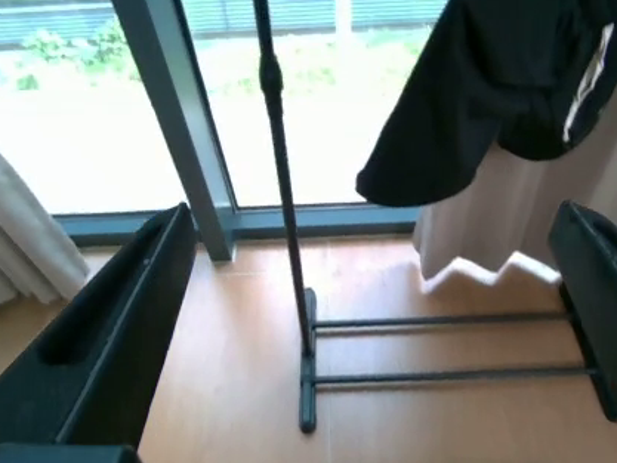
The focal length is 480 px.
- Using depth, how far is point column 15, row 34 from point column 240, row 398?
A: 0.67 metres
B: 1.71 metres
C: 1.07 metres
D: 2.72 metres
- C
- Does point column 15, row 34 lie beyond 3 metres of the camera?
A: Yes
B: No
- B
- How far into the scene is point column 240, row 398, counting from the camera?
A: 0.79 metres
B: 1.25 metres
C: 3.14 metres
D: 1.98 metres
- B
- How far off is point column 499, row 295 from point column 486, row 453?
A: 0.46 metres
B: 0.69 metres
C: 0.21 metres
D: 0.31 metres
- A
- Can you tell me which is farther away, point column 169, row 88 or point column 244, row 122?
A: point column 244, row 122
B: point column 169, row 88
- A
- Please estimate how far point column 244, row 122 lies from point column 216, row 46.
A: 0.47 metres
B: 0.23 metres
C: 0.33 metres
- B
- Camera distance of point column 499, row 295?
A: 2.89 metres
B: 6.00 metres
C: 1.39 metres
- C
